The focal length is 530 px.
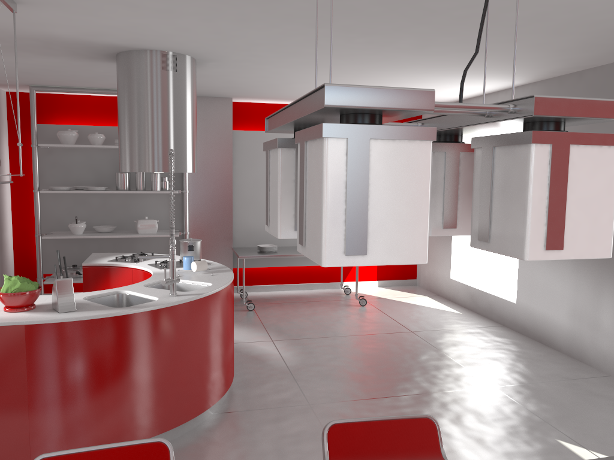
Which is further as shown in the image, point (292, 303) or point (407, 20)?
point (292, 303)

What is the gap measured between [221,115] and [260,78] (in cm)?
153

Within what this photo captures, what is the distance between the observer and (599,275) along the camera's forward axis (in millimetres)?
4564

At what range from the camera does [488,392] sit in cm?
409

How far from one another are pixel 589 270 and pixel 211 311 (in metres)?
3.33

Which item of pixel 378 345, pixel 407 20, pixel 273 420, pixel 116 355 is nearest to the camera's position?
pixel 116 355

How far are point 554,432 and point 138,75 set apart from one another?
3939 mm

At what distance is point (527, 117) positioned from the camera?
50 cm

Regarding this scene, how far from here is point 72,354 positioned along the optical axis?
2.84 m

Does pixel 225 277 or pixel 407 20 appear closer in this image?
pixel 407 20

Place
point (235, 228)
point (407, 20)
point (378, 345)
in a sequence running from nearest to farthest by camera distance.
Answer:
point (407, 20), point (378, 345), point (235, 228)

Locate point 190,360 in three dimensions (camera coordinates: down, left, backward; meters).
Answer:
(0.82, 0.73, -3.33)

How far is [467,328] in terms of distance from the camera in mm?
5785

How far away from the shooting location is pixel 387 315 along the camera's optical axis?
6.26 meters

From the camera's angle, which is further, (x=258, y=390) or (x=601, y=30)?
(x=258, y=390)

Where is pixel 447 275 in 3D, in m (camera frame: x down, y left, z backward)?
(0.60, -1.88, -7.11)

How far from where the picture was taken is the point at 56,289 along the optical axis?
115 inches

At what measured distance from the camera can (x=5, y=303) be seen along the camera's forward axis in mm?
2890

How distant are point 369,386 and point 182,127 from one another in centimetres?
256

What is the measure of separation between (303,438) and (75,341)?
150 centimetres

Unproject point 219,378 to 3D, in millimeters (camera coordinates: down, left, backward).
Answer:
(1021, 602, -3644)

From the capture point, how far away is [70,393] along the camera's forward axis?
285cm

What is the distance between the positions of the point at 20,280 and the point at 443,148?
2.84 meters
